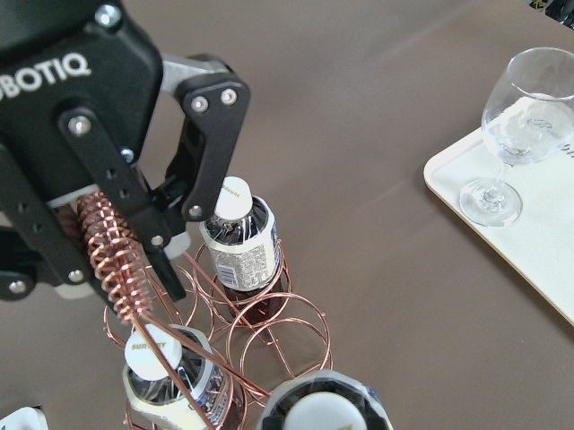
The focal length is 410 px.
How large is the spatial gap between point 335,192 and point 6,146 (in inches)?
17.82

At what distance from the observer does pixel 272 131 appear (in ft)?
2.038

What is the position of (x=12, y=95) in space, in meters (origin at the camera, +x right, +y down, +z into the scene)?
(-0.074, -0.032, 0.111)

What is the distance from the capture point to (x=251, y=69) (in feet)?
2.306

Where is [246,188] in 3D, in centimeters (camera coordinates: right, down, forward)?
(-3.1, -1.9, 30.8)

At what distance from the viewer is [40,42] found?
10.7 centimetres

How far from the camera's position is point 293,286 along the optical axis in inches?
19.16

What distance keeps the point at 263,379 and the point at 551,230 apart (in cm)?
36.1

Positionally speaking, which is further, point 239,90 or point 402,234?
point 402,234

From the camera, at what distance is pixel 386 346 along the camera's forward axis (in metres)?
0.435

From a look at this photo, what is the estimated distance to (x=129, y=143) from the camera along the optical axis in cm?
13.4

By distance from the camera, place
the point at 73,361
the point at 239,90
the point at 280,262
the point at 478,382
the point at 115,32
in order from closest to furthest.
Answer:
the point at 115,32 → the point at 239,90 → the point at 280,262 → the point at 478,382 → the point at 73,361

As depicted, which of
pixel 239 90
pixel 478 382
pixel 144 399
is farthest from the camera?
pixel 478 382

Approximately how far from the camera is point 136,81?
4.83 inches

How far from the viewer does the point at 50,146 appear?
123 mm

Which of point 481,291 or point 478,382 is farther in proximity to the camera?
point 481,291

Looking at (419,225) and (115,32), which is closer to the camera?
(115,32)

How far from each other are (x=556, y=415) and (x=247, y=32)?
0.716 metres

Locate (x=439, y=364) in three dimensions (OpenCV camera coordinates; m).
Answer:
(0.153, 0.152, 0.417)

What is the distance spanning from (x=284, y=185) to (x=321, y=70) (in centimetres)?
23.0

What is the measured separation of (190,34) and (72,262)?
742 mm

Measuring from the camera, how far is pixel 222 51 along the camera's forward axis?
74.1cm

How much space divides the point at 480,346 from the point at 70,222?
1.339 ft
